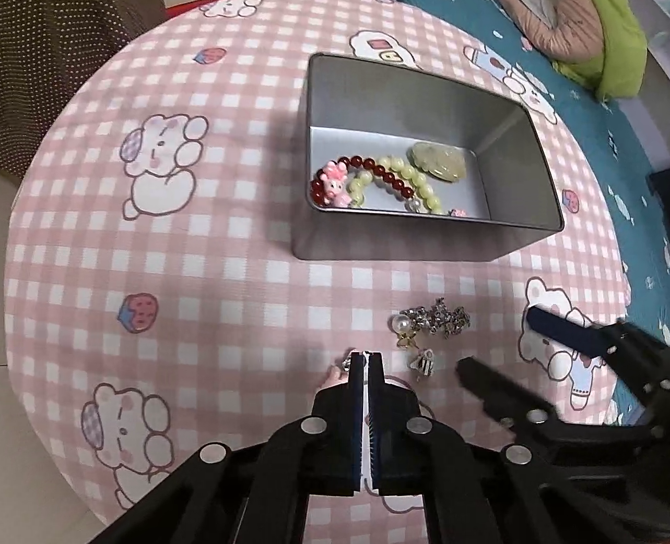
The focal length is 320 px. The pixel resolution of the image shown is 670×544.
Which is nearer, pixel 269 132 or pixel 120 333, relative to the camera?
pixel 120 333

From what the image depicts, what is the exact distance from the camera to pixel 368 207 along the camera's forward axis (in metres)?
0.20

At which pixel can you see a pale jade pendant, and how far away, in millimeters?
(439, 160), 206 millimeters

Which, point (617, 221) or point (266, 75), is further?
point (617, 221)

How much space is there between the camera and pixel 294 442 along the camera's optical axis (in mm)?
70

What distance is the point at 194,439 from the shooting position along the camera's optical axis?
0.474ft

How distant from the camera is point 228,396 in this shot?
155 millimetres

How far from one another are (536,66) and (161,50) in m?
1.18

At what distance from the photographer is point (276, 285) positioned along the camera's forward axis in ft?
0.57

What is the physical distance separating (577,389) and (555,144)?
250 mm

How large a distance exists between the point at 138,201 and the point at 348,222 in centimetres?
13.4

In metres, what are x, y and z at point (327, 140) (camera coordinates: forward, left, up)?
(0.200, 0.006, 0.087)

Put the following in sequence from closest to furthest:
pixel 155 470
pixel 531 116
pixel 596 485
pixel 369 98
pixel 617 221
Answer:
1. pixel 596 485
2. pixel 155 470
3. pixel 369 98
4. pixel 531 116
5. pixel 617 221

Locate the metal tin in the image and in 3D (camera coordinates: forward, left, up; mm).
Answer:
[415,249], at (172, -44, 12)

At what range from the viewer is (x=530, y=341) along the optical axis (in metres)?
0.20

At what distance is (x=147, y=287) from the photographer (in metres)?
0.16

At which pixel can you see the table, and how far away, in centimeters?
(207,260), 16.9 centimeters

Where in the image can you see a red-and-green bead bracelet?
[379, 181]

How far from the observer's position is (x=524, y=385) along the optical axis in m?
0.19

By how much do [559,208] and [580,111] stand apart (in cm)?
113.8

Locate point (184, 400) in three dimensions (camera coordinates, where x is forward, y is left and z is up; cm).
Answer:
(14.9, 8.2, -6.7)
